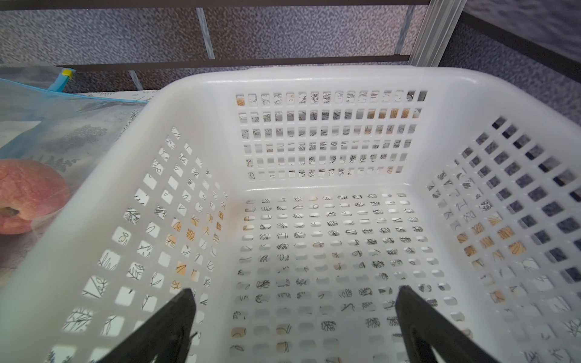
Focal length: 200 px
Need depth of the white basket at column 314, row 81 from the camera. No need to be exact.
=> About 18 centimeters from the camera.
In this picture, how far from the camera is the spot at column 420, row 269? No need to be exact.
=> Roughly 19 centimeters.
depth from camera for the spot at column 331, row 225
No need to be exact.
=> Roughly 22 centimeters from the viewpoint.
